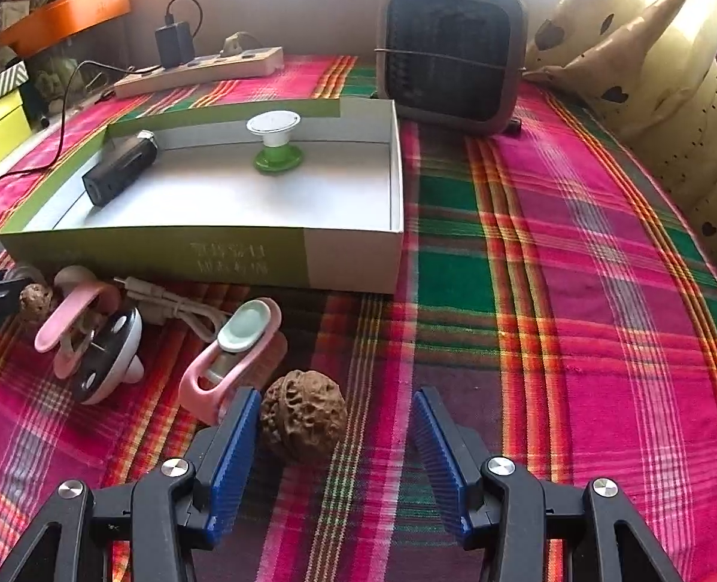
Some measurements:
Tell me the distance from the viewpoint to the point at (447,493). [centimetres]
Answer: 7.6
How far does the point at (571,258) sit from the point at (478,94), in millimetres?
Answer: 145
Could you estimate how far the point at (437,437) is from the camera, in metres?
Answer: 0.088
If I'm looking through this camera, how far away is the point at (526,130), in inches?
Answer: 11.9
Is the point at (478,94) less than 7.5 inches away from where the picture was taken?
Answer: no
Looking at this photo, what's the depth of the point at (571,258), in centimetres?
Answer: 18.4
